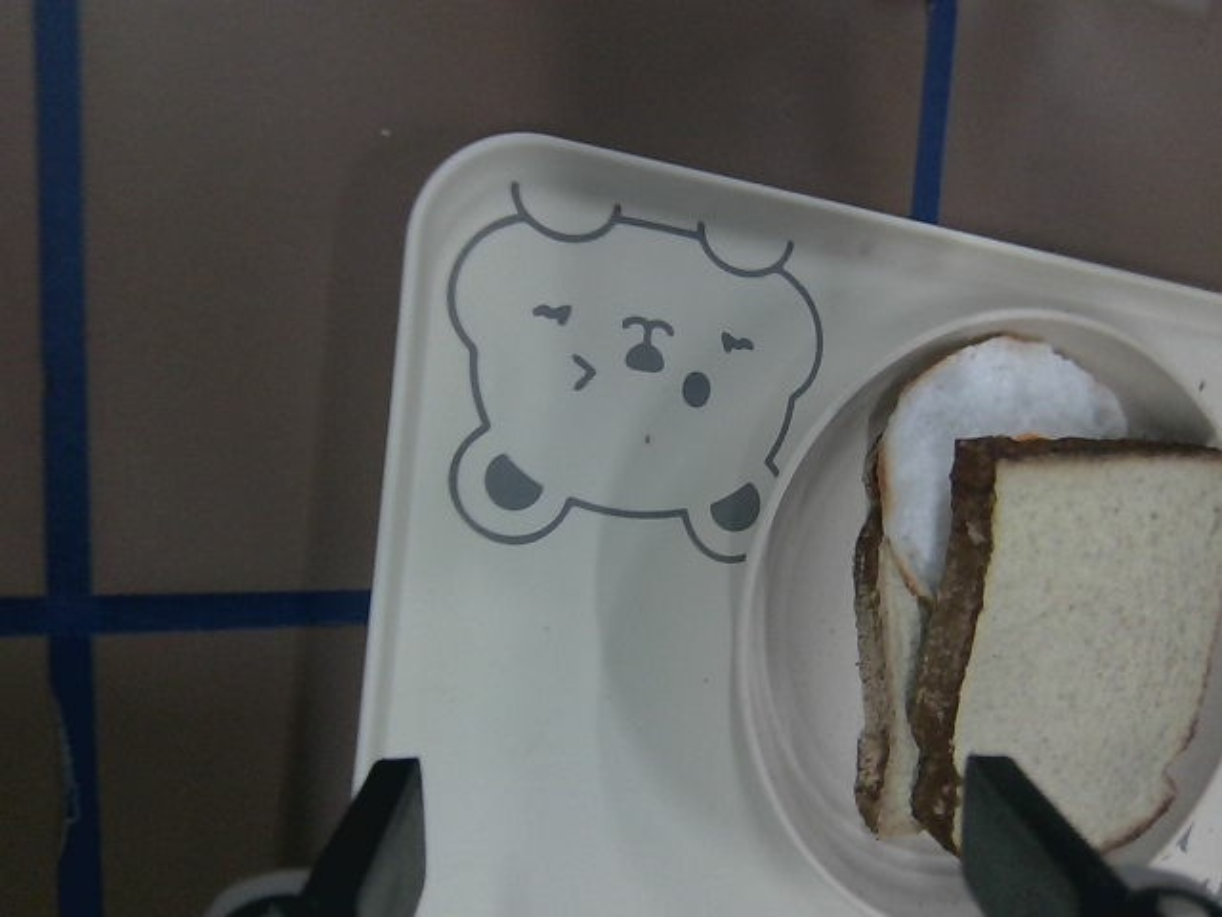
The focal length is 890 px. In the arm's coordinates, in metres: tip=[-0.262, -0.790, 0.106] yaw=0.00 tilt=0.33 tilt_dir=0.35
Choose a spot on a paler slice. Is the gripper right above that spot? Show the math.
Paler slice: at (1085, 621)
Where the gripper would land: (552, 660)
Gap right in the image ~ 0.152 m
Gap up in the image ~ 0.008 m
Image right, in the arm's axes = (cos(yaw), sin(yaw)) = (cos(0.00), sin(0.00)) = (1.000, 0.000)
Image up, in the arm's axes = (-sin(yaw), cos(yaw)) = (0.000, 1.000)
Move = gap right * image right + gap up * image up = 0.152 * (1.000, 0.000) + 0.008 * (0.000, 1.000) = (0.152, 0.008) m
New position = tip + move = (-0.262, -0.790) + (0.152, 0.008) = (-0.110, -0.782) m
Length of the move = sqrt(0.152**2 + 0.008**2) = 0.152 m
Lined up (within 0.02 m)? 0.152 >= 0.02, so no
